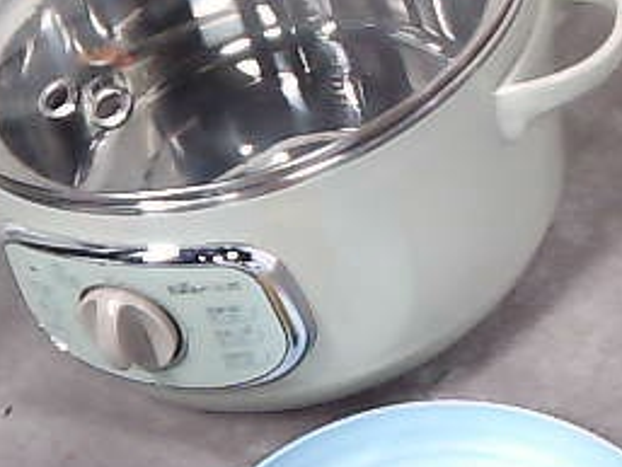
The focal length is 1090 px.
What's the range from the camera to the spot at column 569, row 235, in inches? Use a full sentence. The z-distance from the camera to the spot at column 569, row 235 is 19.2 inches.
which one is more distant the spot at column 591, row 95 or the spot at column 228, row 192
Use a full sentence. Of the spot at column 591, row 95 and the spot at column 228, row 192, the one farther from the camera is the spot at column 591, row 95.
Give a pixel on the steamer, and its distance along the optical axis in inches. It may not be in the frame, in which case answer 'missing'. column 381, row 281, 15.4 inches
